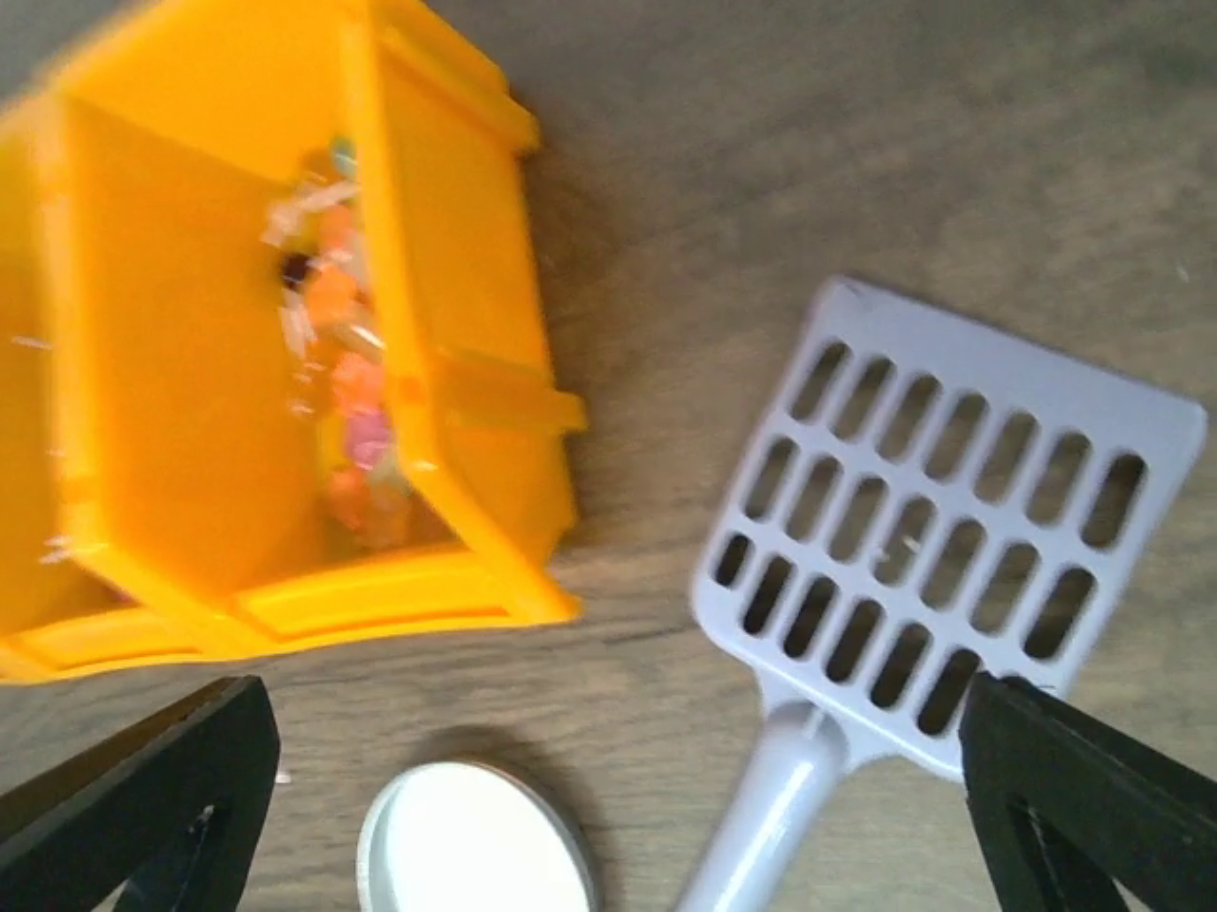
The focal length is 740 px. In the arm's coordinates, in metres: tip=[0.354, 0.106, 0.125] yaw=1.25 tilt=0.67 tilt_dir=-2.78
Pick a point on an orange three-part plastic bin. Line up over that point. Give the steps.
Orange three-part plastic bin: pixel (158, 479)
Spot straight below the gripper: (783, 625)
Error right in the image: about -0.171 m
Error up in the image: about 0.035 m
Image right, in the arm's axes = (cos(yaw), sin(yaw)) = (cos(1.25), sin(1.25)) = (0.315, 0.949)
Image up, in the arm's axes = (-sin(yaw), cos(yaw)) = (-0.949, 0.315)
Move = error right * image right + error up * image up = -0.171 * (0.315, 0.949) + 0.035 * (-0.949, 0.315) = (-0.087, -0.151) m
Target = tip + move = (0.354, 0.106) + (-0.087, -0.151) = (0.267, -0.045) m
Length of the move = sqrt((-0.087)^2 + (-0.151)^2) = 0.174 m
Lined up before the move (within 0.02 m)? 0.174 >= 0.02, so no
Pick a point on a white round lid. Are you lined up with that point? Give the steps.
White round lid: pixel (459, 836)
Spot straight below the gripper: (783, 625)
Error right in the image: about -0.112 m
Error up in the image: about -0.079 m
Image right, in the arm's axes = (cos(yaw), sin(yaw)) = (cos(1.25), sin(1.25)) = (0.315, 0.949)
Image up, in the arm's axes = (-sin(yaw), cos(yaw)) = (-0.949, 0.315)
Move = error right * image right + error up * image up = -0.112 * (0.315, 0.949) + (-0.079) * (-0.949, 0.315) = (0.040, -0.131) m
Target = tip + move = (0.354, 0.106) + (0.040, -0.131) = (0.394, -0.025) m
Length of the move = sqrt(0.040^2 + (-0.131)^2) = 0.137 m
Lined up (within 0.02 m)? 0.137 >= 0.02, so no
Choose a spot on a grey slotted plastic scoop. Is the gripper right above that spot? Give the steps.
Grey slotted plastic scoop: pixel (953, 489)
Spot straight below the gripper: (783, 625)
Error right in the image: about 0.037 m
Error up in the image: about 0.032 m
Image right, in the arm's axes = (cos(yaw), sin(yaw)) = (cos(1.25), sin(1.25)) = (0.315, 0.949)
Image up, in the arm's axes = (-sin(yaw), cos(yaw)) = (-0.949, 0.315)
Move = error right * image right + error up * image up = 0.037 * (0.315, 0.949) + 0.032 * (-0.949, 0.315) = (-0.019, 0.045) m
Target = tip + move = (0.354, 0.106) + (-0.019, 0.045) = (0.335, 0.151) m
Length of the move = sqrt((-0.019)^2 + 0.045^2) = 0.049 m
Lined up (within 0.02 m)? 0.049 >= 0.02, so no
